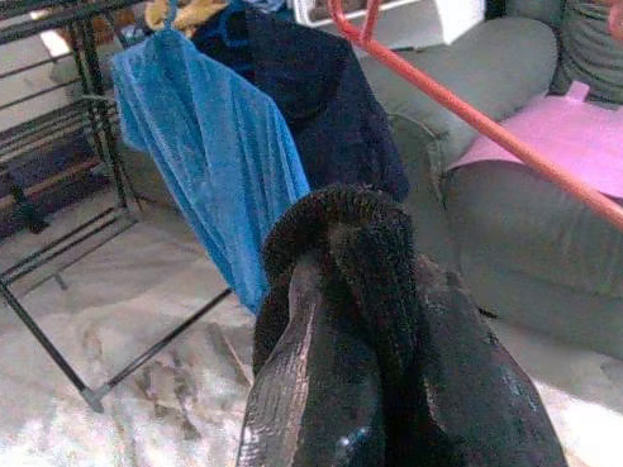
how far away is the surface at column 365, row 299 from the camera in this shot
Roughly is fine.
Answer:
6 centimetres
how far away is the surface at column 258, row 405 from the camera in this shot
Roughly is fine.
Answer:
6 centimetres
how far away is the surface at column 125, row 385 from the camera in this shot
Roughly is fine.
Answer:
125 centimetres
